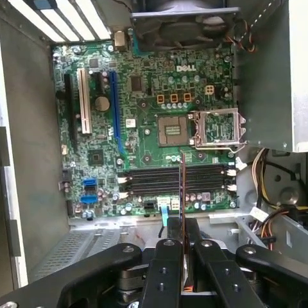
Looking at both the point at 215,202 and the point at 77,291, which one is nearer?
the point at 77,291

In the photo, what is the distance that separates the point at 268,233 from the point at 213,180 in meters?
0.10

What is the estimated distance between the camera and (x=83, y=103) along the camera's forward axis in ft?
1.12

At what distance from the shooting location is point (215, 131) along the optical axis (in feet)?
1.16

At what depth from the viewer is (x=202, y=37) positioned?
262mm

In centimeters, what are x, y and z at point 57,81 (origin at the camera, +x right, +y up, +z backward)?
(-13.2, 10.0, -35.3)

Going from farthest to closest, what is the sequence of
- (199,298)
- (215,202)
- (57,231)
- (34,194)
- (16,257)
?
(215,202), (57,231), (34,194), (16,257), (199,298)

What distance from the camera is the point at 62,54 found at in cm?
35.1

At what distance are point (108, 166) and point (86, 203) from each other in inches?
2.47

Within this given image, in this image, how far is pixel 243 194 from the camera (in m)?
0.37

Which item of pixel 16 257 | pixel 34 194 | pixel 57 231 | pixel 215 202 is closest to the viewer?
pixel 16 257

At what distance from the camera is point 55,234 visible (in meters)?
0.33

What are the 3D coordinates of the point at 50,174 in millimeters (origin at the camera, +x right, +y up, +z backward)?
(-132, -26, -330)

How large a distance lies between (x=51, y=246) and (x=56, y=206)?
50 millimetres

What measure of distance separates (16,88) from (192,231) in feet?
0.77

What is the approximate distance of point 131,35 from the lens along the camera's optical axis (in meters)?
0.33

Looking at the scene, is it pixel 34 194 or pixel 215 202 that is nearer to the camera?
pixel 34 194

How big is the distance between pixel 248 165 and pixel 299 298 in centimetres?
28.8

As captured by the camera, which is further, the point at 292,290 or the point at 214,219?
the point at 214,219

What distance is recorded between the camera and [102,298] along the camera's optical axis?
0.322ft

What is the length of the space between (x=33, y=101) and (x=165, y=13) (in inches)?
7.34

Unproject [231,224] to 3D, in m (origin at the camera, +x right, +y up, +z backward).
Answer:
(0.117, -0.106, -0.376)

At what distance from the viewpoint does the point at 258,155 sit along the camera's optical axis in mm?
344
